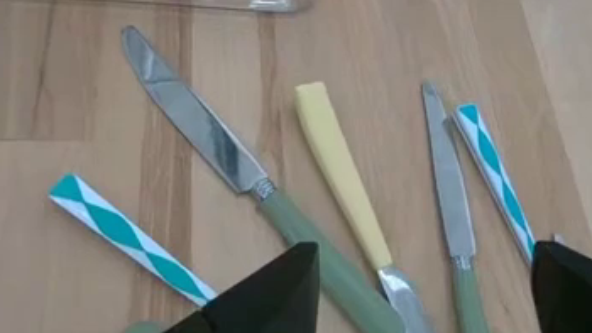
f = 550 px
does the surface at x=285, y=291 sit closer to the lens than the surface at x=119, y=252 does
Yes.
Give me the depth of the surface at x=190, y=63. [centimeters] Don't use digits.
Thirty-one centimetres.
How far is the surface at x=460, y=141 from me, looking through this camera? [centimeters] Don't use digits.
Thirty-two centimetres.
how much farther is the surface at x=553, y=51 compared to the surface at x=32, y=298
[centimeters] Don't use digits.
Twelve centimetres.
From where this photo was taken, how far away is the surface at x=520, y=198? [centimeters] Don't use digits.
Thirty-one centimetres.
